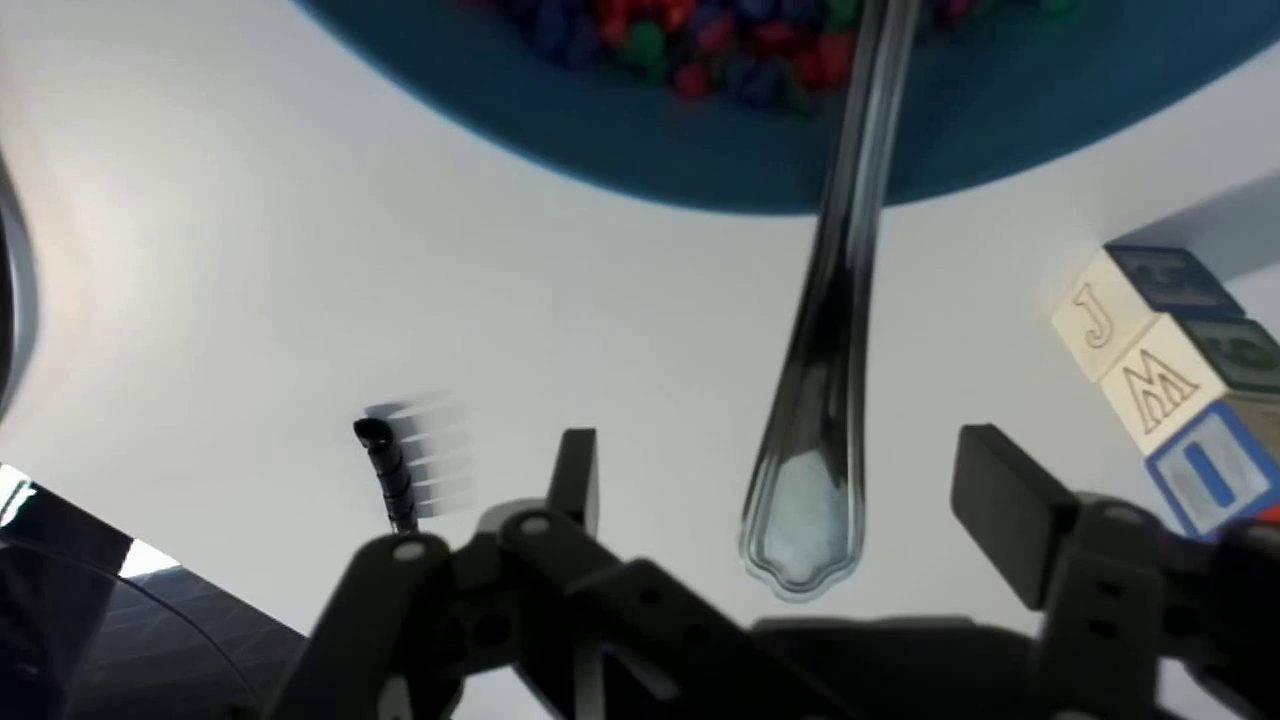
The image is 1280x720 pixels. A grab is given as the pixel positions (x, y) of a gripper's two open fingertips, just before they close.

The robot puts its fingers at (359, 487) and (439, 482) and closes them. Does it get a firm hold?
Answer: Yes

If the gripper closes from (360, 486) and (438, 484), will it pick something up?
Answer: Yes

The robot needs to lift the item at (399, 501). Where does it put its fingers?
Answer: [[351, 467], [437, 461]]

